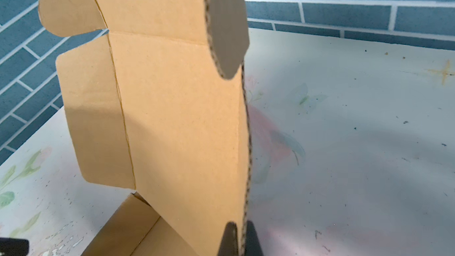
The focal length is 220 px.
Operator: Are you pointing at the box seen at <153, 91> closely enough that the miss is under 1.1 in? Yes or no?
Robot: no
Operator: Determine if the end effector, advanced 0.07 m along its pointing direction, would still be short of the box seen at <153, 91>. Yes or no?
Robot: yes
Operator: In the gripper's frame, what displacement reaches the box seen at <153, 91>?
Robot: left: 2.3 in, up: 0.9 in, forward: 3.5 in
